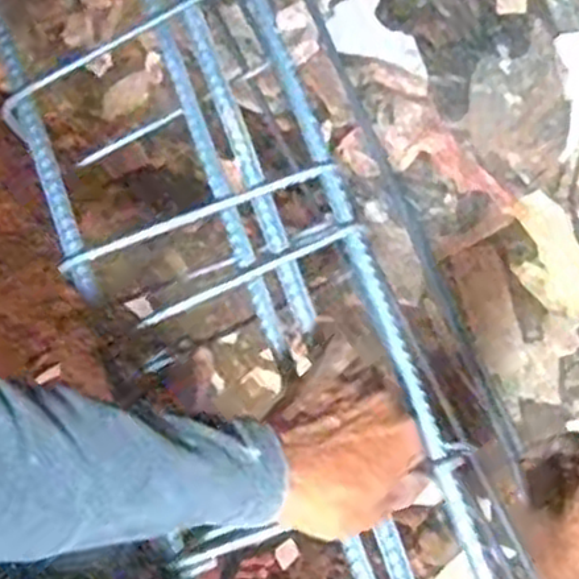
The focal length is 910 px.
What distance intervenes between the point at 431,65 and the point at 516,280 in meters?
0.36

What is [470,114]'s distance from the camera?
1442 mm

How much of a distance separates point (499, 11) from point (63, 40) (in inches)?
28.23

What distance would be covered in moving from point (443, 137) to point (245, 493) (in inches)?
43.05

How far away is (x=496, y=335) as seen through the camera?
4.705 ft

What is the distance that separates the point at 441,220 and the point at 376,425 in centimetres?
96.5

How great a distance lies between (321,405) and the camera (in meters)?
0.51

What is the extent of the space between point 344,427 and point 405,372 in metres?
0.13

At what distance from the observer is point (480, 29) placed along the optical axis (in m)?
1.45

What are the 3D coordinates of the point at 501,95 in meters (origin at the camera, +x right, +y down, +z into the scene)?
(0.331, -0.299, 1.434)

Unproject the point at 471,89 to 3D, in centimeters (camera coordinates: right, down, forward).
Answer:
(28.3, -31.0, 143.3)

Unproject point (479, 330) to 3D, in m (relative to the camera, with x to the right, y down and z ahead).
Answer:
(0.301, 0.067, 1.444)

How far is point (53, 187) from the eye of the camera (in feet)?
2.12

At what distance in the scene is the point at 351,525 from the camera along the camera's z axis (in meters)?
0.50

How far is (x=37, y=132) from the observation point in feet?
2.12

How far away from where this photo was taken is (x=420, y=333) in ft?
4.74

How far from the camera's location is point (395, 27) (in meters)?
1.47
